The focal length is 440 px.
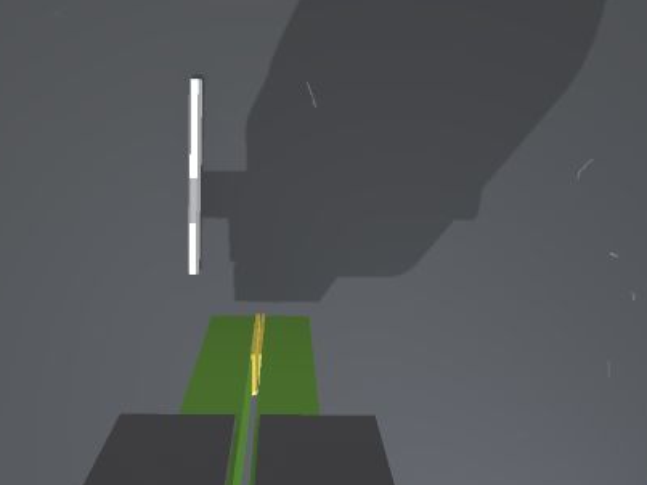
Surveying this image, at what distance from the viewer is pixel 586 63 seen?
5.46 inches

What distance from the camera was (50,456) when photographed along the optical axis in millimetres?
169

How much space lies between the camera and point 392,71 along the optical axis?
0.441 ft

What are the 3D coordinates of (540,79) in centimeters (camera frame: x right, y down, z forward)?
(6.4, -4.9, 13.9)

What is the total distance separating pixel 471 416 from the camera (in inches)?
6.99

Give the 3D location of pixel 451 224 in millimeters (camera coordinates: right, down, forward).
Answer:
(43, -6, 151)

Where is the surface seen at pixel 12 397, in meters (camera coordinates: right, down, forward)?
(-0.122, 0.061, 0.159)

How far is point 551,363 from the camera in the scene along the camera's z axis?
6.78 inches

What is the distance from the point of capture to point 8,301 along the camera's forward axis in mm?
147

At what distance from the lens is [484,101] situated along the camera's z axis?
13.9cm

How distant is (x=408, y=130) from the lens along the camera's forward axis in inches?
5.52

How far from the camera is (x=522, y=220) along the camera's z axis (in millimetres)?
153
